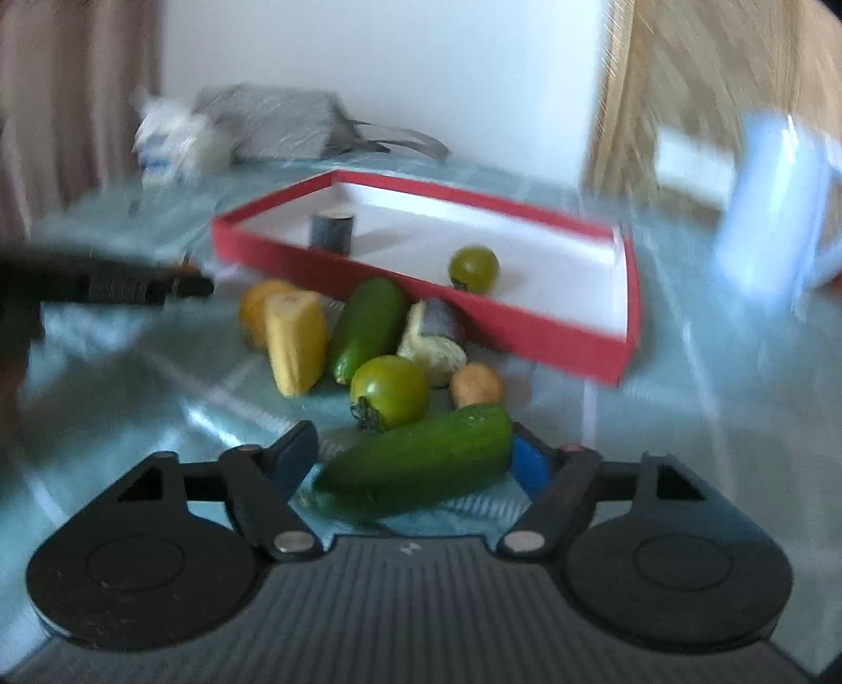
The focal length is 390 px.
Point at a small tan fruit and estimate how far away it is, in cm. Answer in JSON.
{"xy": [477, 387], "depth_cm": 17.5}
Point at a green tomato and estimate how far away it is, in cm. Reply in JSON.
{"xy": [390, 392], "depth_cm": 16.1}
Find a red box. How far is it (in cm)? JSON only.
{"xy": [527, 327], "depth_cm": 20.6}
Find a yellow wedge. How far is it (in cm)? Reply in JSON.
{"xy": [295, 342], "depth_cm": 16.6}
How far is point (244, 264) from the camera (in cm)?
28.4
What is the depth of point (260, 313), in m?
0.207
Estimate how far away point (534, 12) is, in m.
0.549
